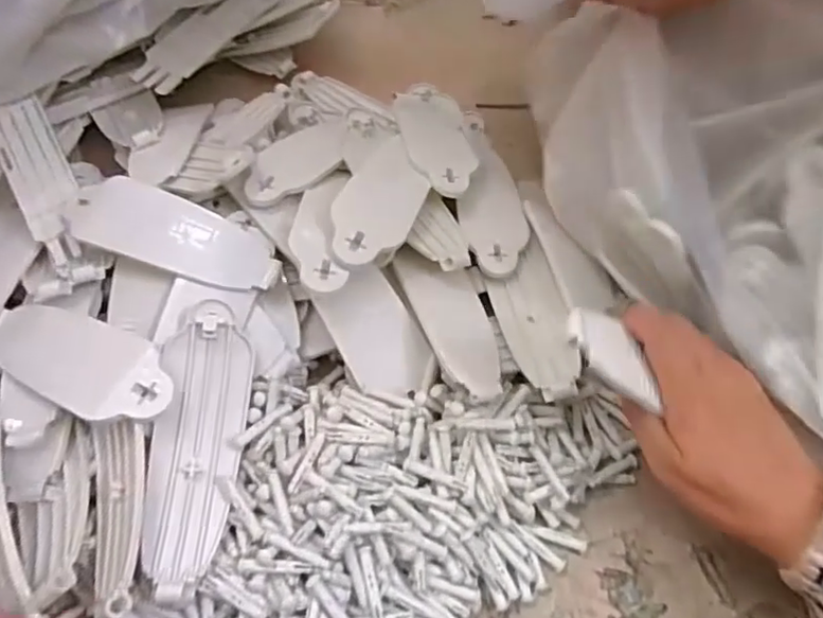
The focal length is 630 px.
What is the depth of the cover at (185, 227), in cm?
42.3
